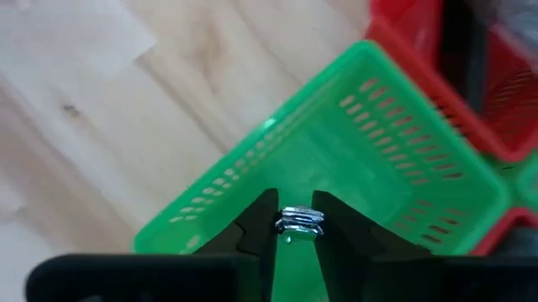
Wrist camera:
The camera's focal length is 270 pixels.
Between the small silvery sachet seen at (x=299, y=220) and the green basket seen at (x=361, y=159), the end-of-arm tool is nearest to the small silvery sachet.
